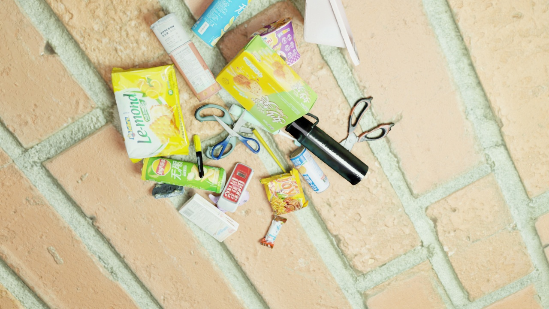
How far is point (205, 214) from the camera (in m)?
1.111
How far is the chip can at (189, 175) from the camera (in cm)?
107.0
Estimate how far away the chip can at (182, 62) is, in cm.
97.6
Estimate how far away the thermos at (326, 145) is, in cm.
105.3
